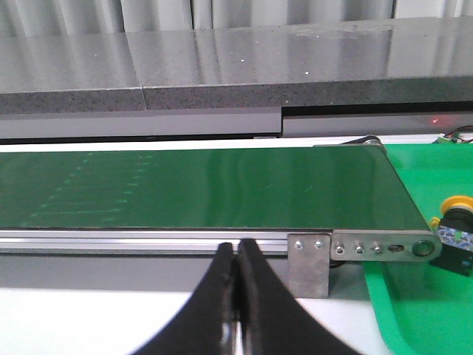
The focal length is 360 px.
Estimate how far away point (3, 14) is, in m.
1.16
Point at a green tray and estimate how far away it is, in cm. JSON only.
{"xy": [436, 310], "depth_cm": 28.8}
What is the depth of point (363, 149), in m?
0.40
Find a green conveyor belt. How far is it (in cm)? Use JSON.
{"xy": [207, 188], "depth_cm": 35.3}
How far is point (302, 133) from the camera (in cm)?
60.4
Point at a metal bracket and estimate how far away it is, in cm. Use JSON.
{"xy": [309, 262], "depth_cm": 29.6}
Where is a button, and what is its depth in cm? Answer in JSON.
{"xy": [456, 229], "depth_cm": 33.2}
